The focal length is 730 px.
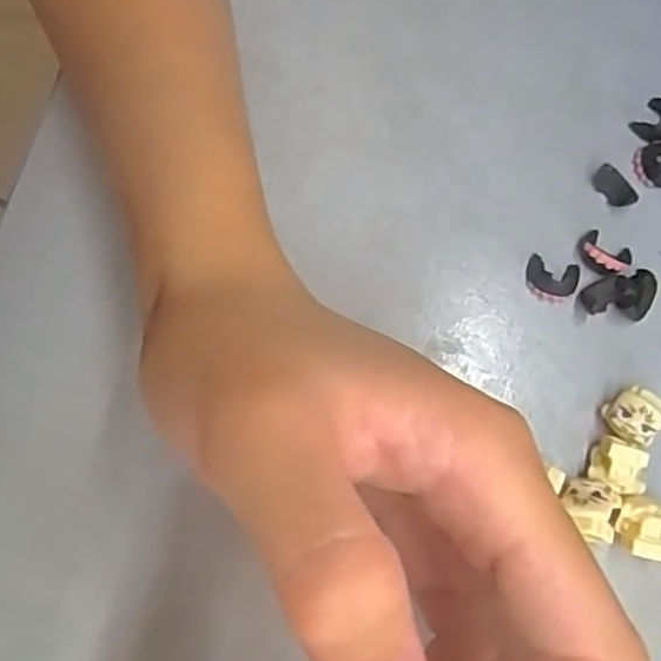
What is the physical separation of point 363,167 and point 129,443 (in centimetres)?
11.4

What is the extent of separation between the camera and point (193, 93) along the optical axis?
0.181 meters

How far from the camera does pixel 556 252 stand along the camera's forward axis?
23.4 centimetres

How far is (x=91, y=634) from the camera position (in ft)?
0.669

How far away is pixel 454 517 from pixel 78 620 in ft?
0.395

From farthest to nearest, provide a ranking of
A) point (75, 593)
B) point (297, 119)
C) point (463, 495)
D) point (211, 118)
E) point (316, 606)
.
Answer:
point (297, 119) > point (75, 593) > point (211, 118) > point (463, 495) > point (316, 606)

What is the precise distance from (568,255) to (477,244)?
0.095ft

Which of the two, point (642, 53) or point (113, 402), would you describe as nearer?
point (113, 402)

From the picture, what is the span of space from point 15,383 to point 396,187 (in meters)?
0.133

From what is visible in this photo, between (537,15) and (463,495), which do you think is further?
(537,15)

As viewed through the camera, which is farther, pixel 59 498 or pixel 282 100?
pixel 282 100

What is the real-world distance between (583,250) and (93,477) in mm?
164

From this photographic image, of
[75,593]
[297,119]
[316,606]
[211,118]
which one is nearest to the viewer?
[316,606]

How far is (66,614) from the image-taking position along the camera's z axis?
20.5 cm

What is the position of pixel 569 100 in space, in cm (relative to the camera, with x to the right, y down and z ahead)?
(8.4, -8.1, 24.8)

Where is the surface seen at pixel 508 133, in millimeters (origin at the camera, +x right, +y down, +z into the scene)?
(61, -68, 244)

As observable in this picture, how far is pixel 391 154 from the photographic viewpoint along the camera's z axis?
0.242 m

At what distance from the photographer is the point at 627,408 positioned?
0.214 meters

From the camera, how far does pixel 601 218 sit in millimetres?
237

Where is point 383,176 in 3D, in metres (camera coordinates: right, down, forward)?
(0.018, -0.052, 0.240)

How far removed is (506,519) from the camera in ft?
0.432

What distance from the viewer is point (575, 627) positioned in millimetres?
127

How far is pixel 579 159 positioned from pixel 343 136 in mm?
80
